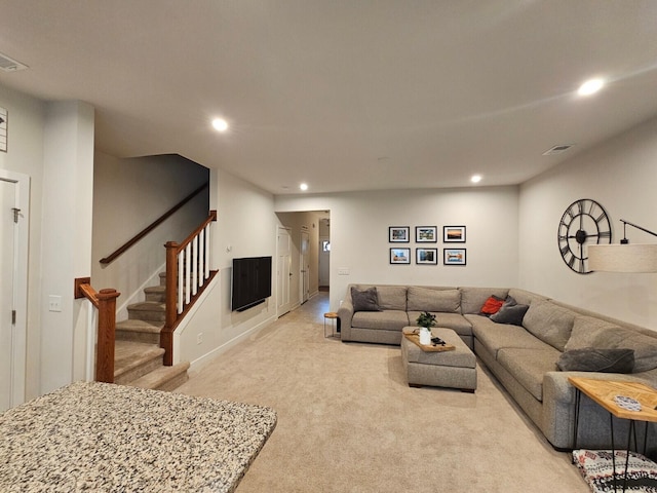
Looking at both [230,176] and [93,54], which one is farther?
[230,176]

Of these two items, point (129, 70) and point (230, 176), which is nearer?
point (129, 70)

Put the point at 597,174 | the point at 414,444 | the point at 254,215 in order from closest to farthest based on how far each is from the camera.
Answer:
the point at 414,444 → the point at 597,174 → the point at 254,215

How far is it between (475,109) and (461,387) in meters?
2.72

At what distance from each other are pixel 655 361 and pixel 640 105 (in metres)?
1.97

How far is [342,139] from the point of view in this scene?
296 centimetres

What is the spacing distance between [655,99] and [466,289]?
3322 mm

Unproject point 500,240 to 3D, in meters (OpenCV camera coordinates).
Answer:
(3.06, -0.10, 5.05)

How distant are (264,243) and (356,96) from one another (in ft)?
12.6

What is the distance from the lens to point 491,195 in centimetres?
508

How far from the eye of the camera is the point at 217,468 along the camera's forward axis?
723 mm

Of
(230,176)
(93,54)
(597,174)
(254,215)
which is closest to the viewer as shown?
(93,54)

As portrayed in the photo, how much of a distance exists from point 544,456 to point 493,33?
2829mm

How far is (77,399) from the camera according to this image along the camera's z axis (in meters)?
1.07

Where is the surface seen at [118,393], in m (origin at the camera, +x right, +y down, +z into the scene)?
(-0.83, 0.58, 1.12)

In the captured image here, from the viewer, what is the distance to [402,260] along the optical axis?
5.43 meters

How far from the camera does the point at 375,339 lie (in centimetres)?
446

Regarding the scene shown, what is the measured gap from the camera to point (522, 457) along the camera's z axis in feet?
6.80

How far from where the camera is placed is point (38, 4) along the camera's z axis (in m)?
1.36

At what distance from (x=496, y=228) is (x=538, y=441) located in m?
3.62

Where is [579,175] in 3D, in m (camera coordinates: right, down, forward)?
(2.98, -0.85, 3.36)

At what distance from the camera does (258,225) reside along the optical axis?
17.3 feet
